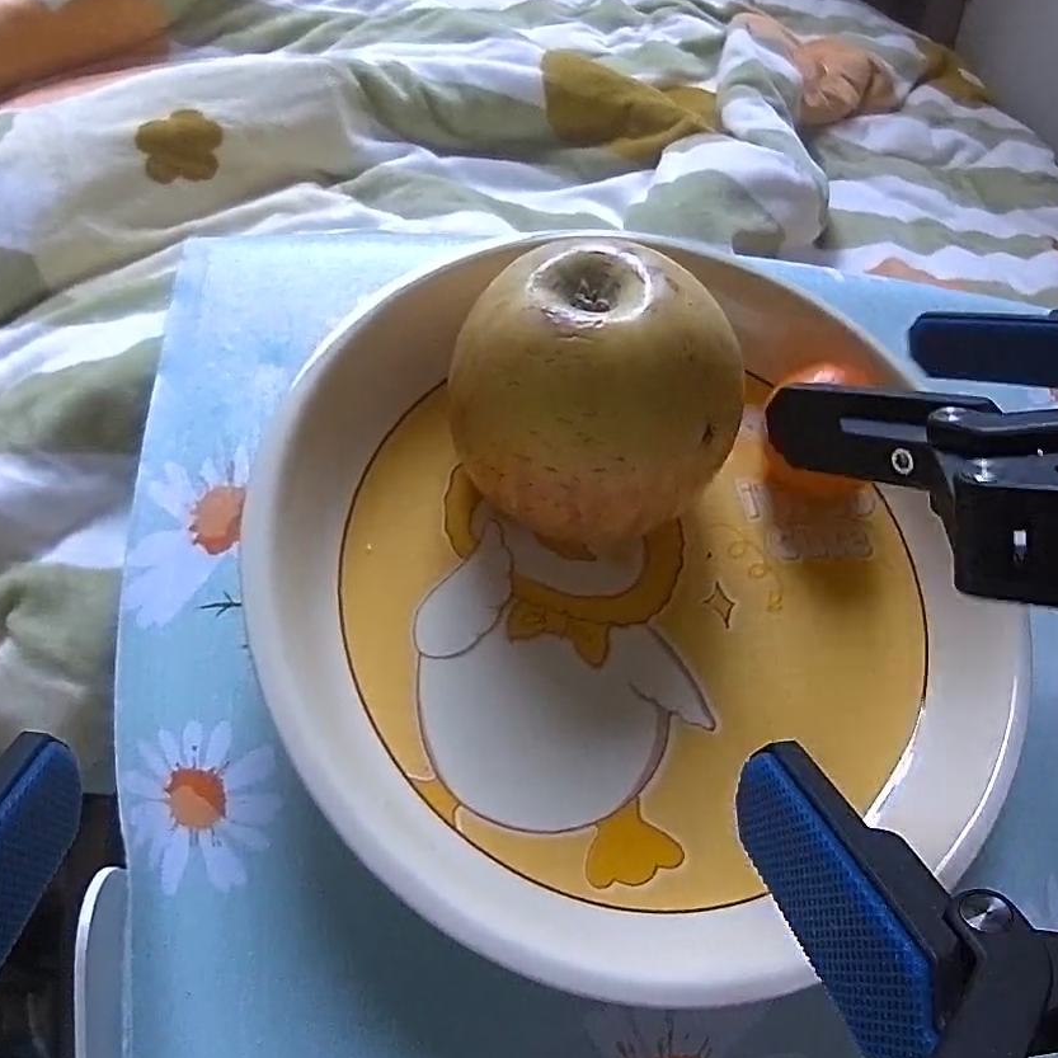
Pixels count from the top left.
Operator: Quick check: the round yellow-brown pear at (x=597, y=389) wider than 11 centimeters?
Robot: no
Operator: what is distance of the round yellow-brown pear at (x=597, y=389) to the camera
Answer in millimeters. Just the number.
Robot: 152
